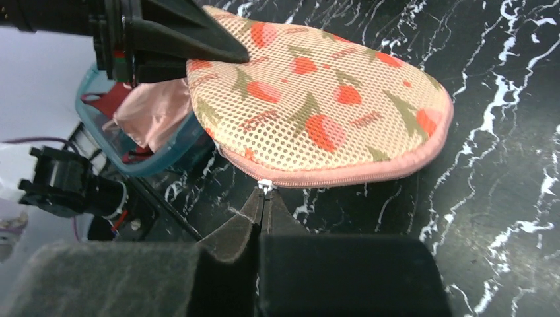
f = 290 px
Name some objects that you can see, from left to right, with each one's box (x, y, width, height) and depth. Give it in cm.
- blue plastic basket: [75, 65, 139, 112], 36.7 cm
- pink cloth: [104, 79, 88, 73], 45.6 cm

